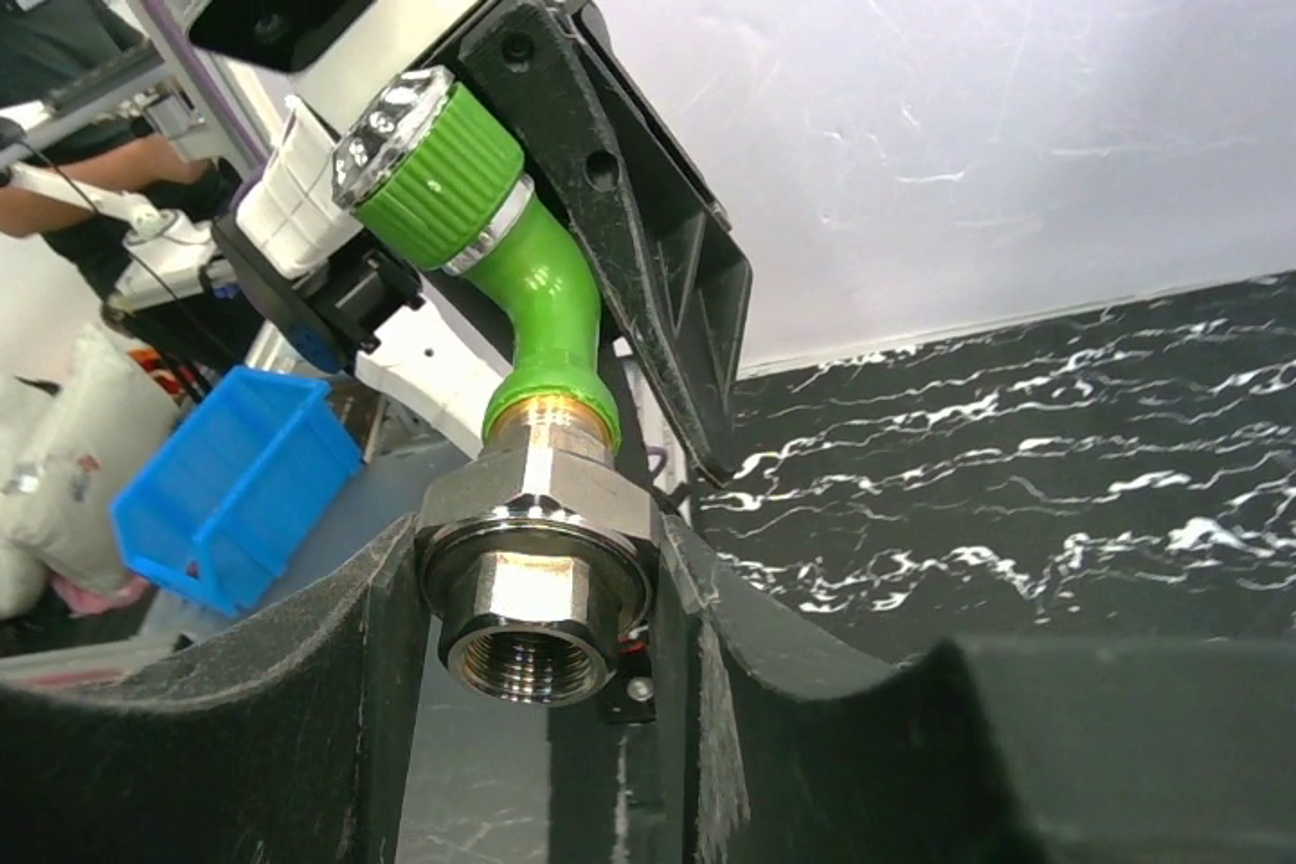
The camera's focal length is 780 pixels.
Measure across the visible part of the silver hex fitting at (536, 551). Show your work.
Actual size: about 5.5 cm
Edges: (518, 700), (556, 398)
Apparent size = sqrt((556 - 518)^2 + (700 - 398)^2) = 304 px
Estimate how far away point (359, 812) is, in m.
0.095
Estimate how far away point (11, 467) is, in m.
1.785
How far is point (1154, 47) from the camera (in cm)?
60.4
